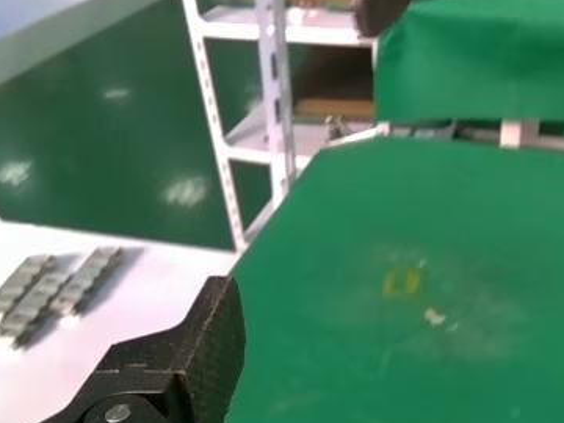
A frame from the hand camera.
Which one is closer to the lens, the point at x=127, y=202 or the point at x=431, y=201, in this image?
the point at x=431, y=201
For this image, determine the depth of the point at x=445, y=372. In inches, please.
21.4 inches
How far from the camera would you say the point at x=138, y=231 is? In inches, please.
97.7 inches
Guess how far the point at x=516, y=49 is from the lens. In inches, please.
49.0 inches
